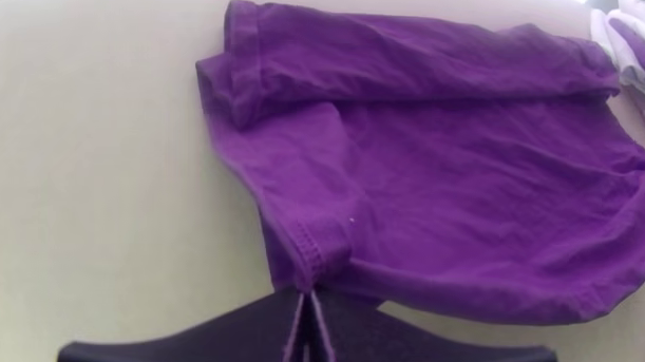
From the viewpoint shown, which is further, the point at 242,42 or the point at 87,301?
the point at 242,42

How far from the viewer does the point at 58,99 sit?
255mm

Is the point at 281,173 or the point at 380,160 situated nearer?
the point at 281,173

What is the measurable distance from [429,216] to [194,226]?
0.565ft

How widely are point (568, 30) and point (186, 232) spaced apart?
703 mm

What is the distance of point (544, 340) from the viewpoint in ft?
0.876

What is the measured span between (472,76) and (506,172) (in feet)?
0.342

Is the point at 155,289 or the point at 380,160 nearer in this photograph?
the point at 155,289

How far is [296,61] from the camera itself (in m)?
0.286

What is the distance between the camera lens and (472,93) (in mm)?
334

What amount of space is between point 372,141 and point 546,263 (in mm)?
178

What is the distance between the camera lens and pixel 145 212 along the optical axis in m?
0.238

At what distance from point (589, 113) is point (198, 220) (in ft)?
1.598

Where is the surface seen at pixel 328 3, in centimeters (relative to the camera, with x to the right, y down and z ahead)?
(0.9, -19.7, 37.0)

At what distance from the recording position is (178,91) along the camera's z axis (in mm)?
284

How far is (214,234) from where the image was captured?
244 mm

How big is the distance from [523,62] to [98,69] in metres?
0.458

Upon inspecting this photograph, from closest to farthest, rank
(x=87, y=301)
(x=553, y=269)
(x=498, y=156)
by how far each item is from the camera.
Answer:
(x=87, y=301), (x=553, y=269), (x=498, y=156)

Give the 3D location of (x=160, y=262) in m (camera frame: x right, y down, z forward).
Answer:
(-0.110, 0.055, 0.227)

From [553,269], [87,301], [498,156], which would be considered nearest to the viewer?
[87,301]

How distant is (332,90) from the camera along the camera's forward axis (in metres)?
0.284

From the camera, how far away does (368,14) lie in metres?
0.356

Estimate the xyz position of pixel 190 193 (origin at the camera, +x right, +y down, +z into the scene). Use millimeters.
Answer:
(-95, 9, 252)
